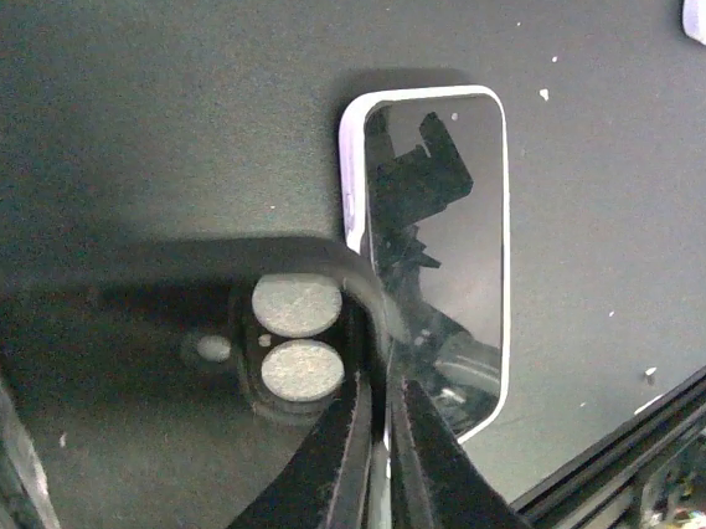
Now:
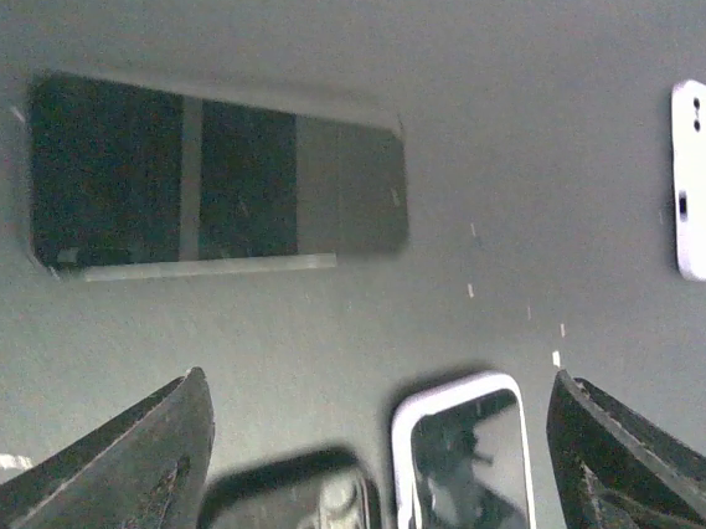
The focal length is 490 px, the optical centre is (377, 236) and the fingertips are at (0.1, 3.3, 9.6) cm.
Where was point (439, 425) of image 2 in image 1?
[403, 118]
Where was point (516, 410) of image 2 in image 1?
[499, 125]
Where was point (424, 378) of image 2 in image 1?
[385, 71]
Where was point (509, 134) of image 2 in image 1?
out of view
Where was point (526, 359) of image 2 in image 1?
[511, 86]
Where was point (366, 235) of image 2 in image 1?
out of view
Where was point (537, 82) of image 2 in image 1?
out of view
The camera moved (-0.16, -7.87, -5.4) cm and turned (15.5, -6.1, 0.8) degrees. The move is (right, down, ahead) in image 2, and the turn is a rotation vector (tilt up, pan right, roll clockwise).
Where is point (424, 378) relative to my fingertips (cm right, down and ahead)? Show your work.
In image 1: (385, 71)
Lens distortion: small
With the camera's turn undone = (385, 71) rotated by (-15.5, 6.1, -0.8) degrees = (435, 208)
Shift in y = 208 - 378 = -170 px
Pixels from centre = 208 - 236 = -28 px
Depth = (focal length · move down - pixels from centre · move ahead) / shift = (490 · (-7.87) - (-28) · (-5.4)) / (-170) = (-3856.3 - 151.2) / (-170) = -4007.5 / (-170) = 23.6 cm
Right of the camera = (x - centre x) · depth / focal length = (424 - 377) · 23.6 / 490 = 2.3 cm
Down from the camera = (y - centre y) · depth / focal length = (378 - 236) · 23.6 / 490 = 6.8 cm
Offset = (right, down, depth) - fingertips = (2.3, 6.8, 23.6) - (0.1, 3.3, 9.6) = (2.2, 3.5, 14.0) cm
Is that point where the fingertips would close? no
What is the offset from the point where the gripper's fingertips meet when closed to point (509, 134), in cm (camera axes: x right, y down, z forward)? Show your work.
In image 1: out of view, so can't triangulate
Estimated depth ≈ 28.0 cm
Right of the camera = (x - centre x) · depth / focal length = (509 - 377) · 28.0 / 490 = 7.5 cm
Down from the camera = (y - centre y) · depth / focal length = (134 - 236) · 28.0 / 490 = -5.8 cm
Offset = (right, down, depth) - fingertips = (7.5, -5.8, 28.0) - (0.1, 3.3, 9.6) = (7.4, -9.1, 18.4) cm
Is that point where the fingertips would close? no
